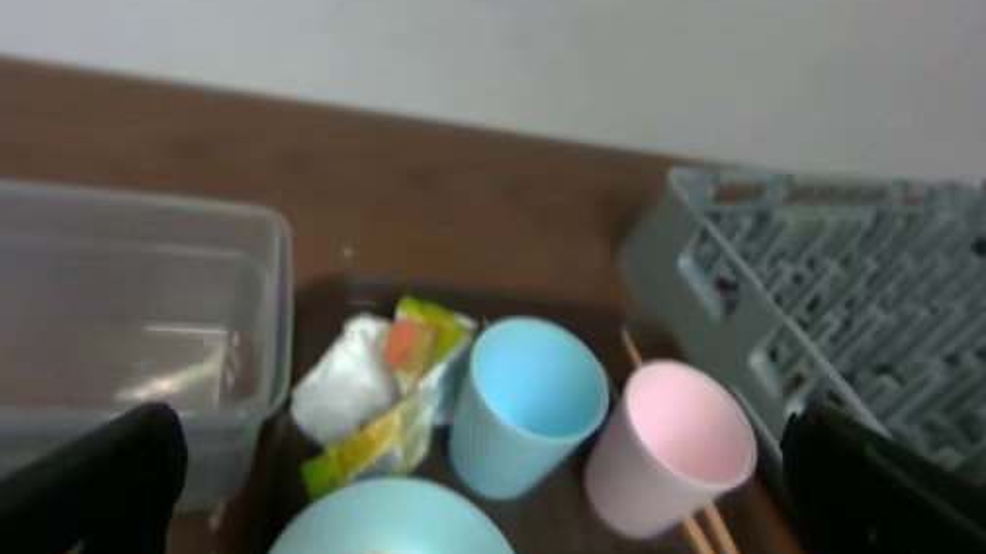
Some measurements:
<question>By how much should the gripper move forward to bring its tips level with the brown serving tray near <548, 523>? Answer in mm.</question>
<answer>Close to 176 mm.</answer>
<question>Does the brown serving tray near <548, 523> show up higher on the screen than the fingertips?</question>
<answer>No.</answer>
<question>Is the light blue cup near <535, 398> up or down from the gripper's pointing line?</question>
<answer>The gripper should go down.</answer>
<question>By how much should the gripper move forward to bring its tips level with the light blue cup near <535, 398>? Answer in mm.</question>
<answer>Close to 216 mm.</answer>
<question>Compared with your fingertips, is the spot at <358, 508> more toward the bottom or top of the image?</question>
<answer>The spot at <358, 508> is nearer the bottom of the image than the fingertips.</answer>
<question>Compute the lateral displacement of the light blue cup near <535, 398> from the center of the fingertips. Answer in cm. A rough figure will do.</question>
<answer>Probably 3 cm to the right.</answer>
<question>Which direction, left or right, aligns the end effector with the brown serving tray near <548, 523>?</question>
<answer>Should be right.</answer>
